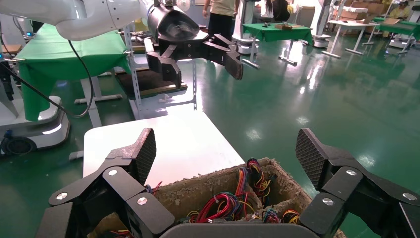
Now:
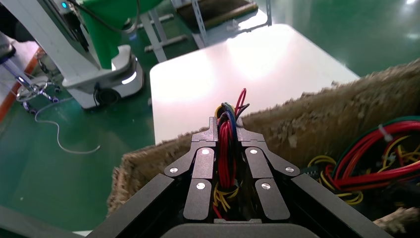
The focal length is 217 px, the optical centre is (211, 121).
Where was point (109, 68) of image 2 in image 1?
[34, 120]
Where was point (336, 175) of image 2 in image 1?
[196, 220]
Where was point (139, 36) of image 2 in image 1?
[72, 87]
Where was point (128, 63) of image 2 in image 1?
[55, 115]
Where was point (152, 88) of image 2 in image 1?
[85, 149]
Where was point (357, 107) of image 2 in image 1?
[208, 186]
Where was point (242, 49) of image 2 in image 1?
[168, 126]
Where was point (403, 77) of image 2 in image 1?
[226, 173]
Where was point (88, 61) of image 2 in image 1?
[6, 108]
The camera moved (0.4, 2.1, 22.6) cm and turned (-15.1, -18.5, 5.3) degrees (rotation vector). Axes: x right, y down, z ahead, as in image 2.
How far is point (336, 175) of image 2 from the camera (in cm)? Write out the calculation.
Match in image 1: (196, 220)
Lens distortion: small
Without the rotation = (196, 220) rotated by (15.1, 18.5, -5.3) degrees = (272, 157)
Parallax in x = 272 - 336 = -64 px
Pixels from centre = 272 - 211 = 61 px
Depth = (focal length * move right - pixels from centre * move ahead) / parallax = (217 * 0.4 - 61 * 22.6) / (-64) = (86.8 - 1378.6) / (-64) = -1291.8 / (-64) = 20.2 cm
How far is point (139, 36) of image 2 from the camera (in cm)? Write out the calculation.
Match in image 1: (72, 87)
Lens distortion: small
Without the rotation = (72, 87) rotated by (15.1, 18.5, -5.3) degrees = (146, 43)
Parallax in x = 146 - 139 = 7 px, too small to triangulate
Estimated depth ≈ 309.7 cm
